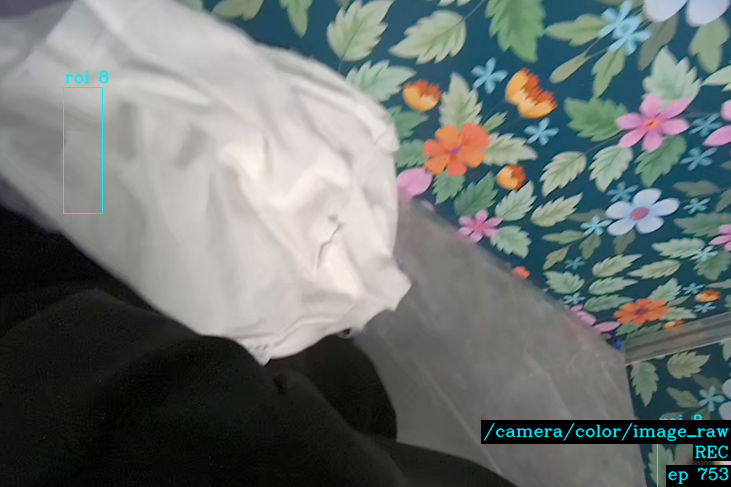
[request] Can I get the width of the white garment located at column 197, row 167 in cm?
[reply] 17.0 cm
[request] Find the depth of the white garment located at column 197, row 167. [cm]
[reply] 28.9 cm
